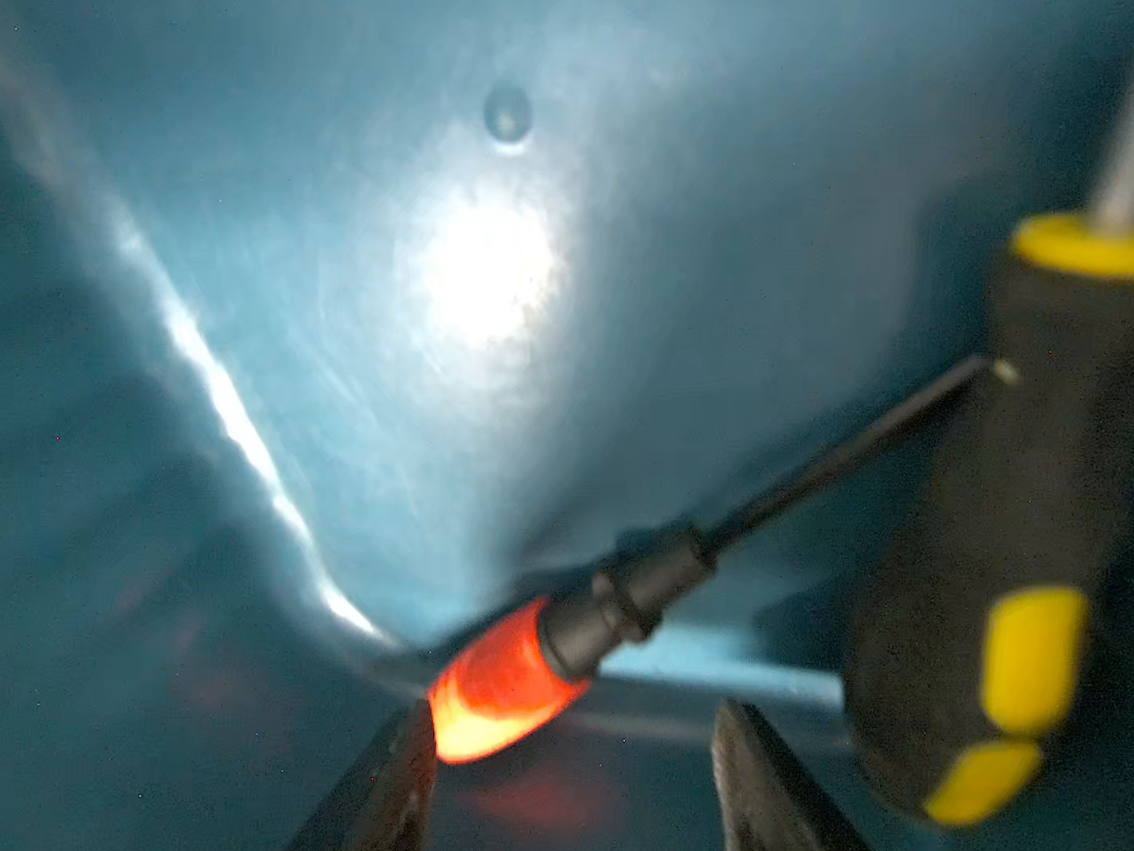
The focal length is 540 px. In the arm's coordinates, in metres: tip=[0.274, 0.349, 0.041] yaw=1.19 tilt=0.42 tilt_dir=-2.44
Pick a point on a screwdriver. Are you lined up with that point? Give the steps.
Screwdriver: pixel (475, 690)
Going straight down, the gripper lands at: (623, 645)
Gap right in the picture ~ -0.027 m
Gap up in the picture ~ -0.005 m
Picture right, in the arm's axes = (cos(yaw), sin(yaw)) = (cos(1.19), sin(1.19)) = (0.372, 0.928)
Picture up, in the arm's axes = (-sin(yaw), cos(yaw)) = (-0.928, 0.372)
Move = gap right * picture right + gap up * picture up = -0.027 * (0.372, 0.928) + (-0.005) * (-0.928, 0.372) = (-0.005, -0.027) m
Goal = tip + move = (0.274, 0.349) + (-0.005, -0.027) = (0.269, 0.322) m
Length of the move = sqrt((-0.005)**2 + (-0.027)**2) = 0.027 m
Lined up (within 0.02 m)? 0.027 >= 0.02, so no
